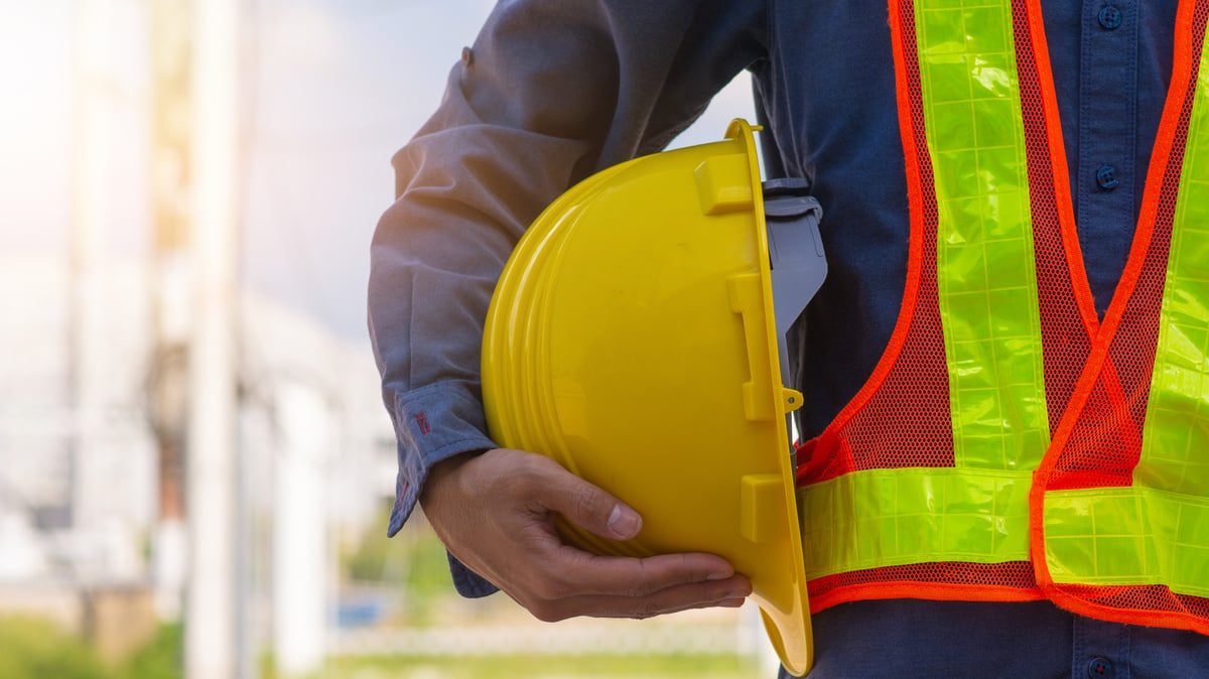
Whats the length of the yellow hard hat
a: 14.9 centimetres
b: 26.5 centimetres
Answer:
b
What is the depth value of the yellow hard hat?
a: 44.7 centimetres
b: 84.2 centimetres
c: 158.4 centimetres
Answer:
b
